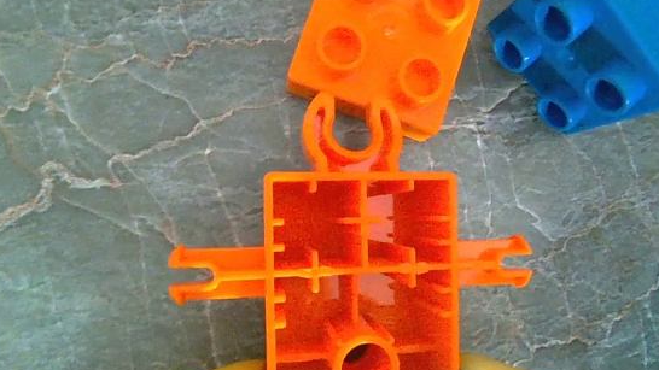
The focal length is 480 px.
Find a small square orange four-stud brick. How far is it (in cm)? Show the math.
Location: (385, 29)
Opposite edges: (309, 10), (461, 66)
Span in the image = sqrt((461 - 309)**2 + (66 - 10)**2) = 162 px
Real span ~ 3.2 cm
Distance from the camera = focal length * real span / span in the image = 480 * 3.2 / 162 = 9.5 cm
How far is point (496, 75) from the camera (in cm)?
10.7
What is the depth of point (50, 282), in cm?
8.9
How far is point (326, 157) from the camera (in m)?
0.086
